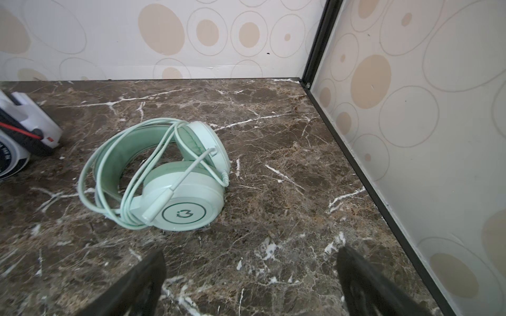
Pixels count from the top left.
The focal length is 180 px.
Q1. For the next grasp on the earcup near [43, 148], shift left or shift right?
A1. Left, I think.

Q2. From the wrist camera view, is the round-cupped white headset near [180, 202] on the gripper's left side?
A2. Yes

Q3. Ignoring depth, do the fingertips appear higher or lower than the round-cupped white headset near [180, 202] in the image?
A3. In the image, the fingertips appear lower than the round-cupped white headset near [180, 202].

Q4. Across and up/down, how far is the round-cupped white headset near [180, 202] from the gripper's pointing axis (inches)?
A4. Shift 3.2 inches left and 1.9 inches down.

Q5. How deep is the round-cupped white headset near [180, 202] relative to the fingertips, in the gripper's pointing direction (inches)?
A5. 3.8 inches more.

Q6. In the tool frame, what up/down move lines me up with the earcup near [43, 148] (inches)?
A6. The gripper should go 1.2 inches down.

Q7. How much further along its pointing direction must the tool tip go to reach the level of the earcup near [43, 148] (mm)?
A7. 200 millimeters ahead.

